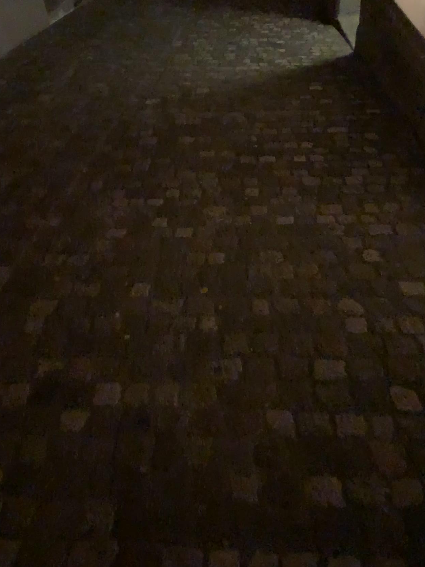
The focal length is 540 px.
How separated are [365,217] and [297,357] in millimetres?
942

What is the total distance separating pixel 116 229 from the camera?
2.43m

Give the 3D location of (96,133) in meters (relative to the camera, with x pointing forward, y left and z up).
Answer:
(3.38, 0.73, 0.94)

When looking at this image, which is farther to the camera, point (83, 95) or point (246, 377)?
point (83, 95)

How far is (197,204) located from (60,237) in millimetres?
651

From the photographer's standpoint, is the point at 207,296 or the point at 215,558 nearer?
the point at 215,558

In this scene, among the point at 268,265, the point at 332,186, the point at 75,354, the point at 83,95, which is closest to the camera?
the point at 75,354

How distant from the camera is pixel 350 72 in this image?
4222 millimetres

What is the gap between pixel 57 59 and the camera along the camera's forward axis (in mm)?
4948

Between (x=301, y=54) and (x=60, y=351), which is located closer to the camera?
(x=60, y=351)

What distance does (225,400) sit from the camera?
1584 mm

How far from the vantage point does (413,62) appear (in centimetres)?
306

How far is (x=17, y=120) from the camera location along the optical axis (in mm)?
3587

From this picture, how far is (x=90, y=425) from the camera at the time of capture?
153cm

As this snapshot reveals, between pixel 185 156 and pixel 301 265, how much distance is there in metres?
1.24

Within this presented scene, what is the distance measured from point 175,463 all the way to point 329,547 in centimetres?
44

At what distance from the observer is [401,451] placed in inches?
55.1

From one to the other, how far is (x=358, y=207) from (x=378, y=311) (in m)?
0.75

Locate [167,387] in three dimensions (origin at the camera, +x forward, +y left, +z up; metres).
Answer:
(1.63, 0.14, -0.31)

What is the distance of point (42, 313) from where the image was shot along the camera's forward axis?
6.46 feet

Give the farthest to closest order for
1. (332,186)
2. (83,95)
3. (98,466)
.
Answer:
(83,95), (332,186), (98,466)

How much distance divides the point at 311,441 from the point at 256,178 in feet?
5.29

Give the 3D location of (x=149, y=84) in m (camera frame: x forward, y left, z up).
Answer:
(4.18, 0.49, 1.53)
